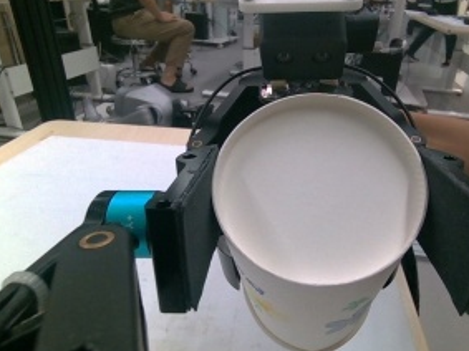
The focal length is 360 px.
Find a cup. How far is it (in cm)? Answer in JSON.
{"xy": [320, 182], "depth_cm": 8.3}
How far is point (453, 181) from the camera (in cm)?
7.9
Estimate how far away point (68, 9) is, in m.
2.37
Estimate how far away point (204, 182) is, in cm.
8.5
